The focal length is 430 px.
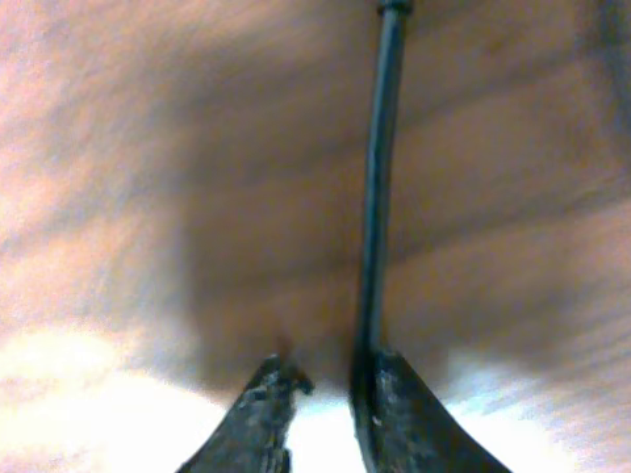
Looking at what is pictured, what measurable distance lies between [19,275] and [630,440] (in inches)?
5.85

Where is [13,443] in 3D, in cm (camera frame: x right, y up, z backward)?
(-7.7, -5.3, -10.9)

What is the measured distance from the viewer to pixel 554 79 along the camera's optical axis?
8.7cm

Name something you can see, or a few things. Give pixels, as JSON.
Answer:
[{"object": "cable", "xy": [377, 197]}]

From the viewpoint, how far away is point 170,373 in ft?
0.337

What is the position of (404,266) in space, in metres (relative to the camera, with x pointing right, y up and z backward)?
(0.020, -0.007, -0.095)

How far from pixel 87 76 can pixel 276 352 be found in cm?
7.5

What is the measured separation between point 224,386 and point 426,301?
0.171 ft

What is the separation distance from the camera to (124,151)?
9.6 centimetres

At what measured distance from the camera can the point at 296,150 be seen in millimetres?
93

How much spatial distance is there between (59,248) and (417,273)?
3.27 inches

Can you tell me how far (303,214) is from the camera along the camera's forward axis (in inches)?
3.73

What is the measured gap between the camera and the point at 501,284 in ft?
0.308

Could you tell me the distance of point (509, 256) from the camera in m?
0.093

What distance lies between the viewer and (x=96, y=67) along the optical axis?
9.3 cm
